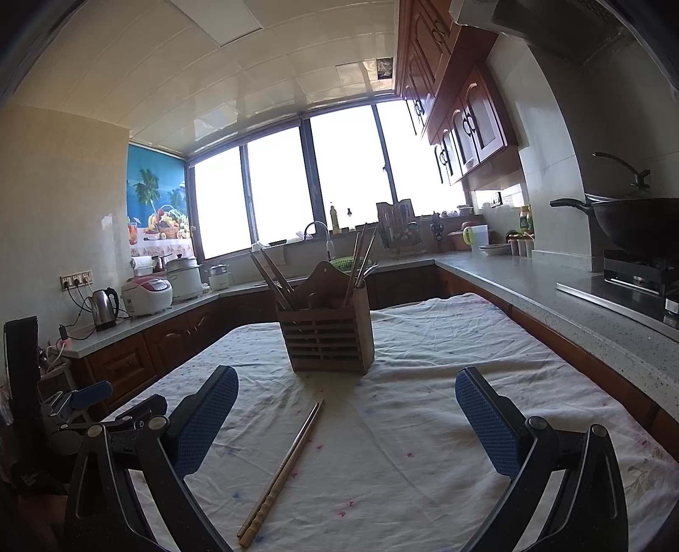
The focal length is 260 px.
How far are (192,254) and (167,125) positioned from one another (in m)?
1.311

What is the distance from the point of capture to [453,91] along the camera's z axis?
95.7 cm

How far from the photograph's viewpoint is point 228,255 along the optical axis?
2.311 m

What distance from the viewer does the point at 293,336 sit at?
43.9 cm

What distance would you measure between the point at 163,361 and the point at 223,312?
2.122ft

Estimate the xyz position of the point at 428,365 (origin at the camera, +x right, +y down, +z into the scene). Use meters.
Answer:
(0.132, 0.116, 0.386)

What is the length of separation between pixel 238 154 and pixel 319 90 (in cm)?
102.8

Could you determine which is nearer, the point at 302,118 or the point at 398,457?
the point at 398,457

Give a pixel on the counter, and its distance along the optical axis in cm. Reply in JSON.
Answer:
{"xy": [552, 297], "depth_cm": 39.1}

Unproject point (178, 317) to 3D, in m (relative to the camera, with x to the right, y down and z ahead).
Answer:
(-0.932, 0.147, 1.241)

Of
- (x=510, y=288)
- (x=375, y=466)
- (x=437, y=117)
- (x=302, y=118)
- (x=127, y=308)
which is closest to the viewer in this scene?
(x=375, y=466)

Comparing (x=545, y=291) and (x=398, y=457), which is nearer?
(x=398, y=457)

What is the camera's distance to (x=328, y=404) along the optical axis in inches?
13.20

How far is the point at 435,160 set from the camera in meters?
1.810

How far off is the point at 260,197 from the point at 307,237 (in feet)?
2.299

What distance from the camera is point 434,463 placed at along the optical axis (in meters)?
0.194

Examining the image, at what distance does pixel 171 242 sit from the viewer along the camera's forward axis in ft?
6.521

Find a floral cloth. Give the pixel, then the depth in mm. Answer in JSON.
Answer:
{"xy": [425, 425], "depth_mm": 253}

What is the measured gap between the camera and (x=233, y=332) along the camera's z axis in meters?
0.784
